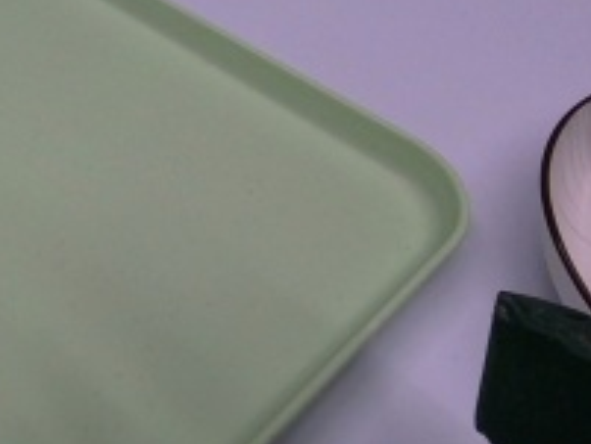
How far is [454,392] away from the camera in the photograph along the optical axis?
0.174m

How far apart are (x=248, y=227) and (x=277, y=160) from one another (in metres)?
0.033

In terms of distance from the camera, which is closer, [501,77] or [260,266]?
[260,266]

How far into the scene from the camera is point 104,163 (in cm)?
20.5

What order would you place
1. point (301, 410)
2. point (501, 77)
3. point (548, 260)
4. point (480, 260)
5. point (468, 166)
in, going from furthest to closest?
point (501, 77) > point (468, 166) > point (480, 260) > point (548, 260) > point (301, 410)

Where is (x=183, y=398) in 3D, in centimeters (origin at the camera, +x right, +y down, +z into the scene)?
(-2.7, 4.4, 15.4)

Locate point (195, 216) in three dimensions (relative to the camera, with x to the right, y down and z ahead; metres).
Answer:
(-0.031, -0.002, 0.196)

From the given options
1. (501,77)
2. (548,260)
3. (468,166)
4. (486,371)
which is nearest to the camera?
(486,371)

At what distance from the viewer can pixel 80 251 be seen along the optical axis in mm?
179

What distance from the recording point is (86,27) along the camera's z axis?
0.835ft

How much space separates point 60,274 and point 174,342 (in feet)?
0.129

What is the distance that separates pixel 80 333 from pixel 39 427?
0.092ft

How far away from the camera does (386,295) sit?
7.39 inches

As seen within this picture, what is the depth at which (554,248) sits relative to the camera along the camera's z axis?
6.92 inches

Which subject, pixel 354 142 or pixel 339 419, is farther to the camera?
pixel 354 142

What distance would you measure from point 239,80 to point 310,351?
117 millimetres

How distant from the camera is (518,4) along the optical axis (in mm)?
321

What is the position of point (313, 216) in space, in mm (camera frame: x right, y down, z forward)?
(5, -2, 205)

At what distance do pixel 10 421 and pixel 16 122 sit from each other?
0.371 ft

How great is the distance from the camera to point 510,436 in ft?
0.311

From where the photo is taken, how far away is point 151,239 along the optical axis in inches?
7.35

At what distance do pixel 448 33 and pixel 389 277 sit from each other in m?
0.145

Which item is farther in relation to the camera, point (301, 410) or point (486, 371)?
point (301, 410)
